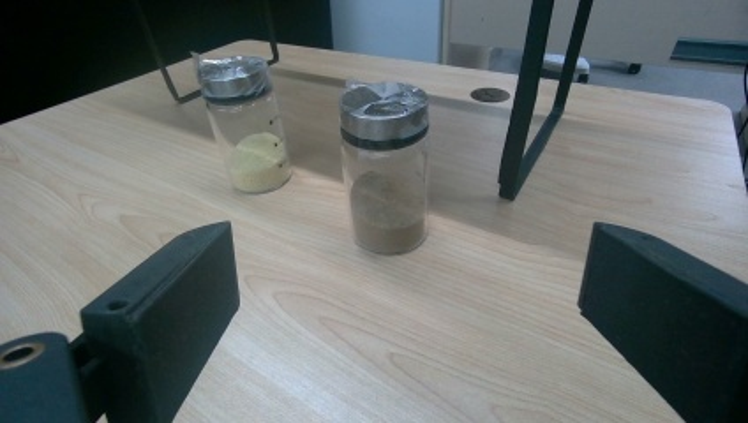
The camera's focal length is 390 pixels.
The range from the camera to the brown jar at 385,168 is 28.1 cm.
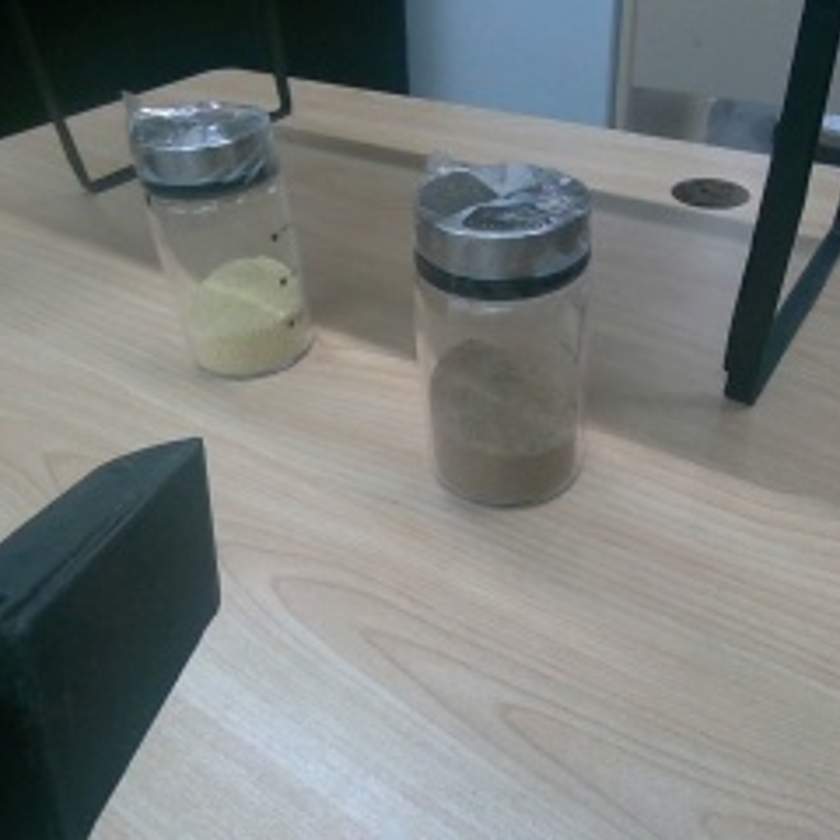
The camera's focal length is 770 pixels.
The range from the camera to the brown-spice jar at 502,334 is 27.8 cm.
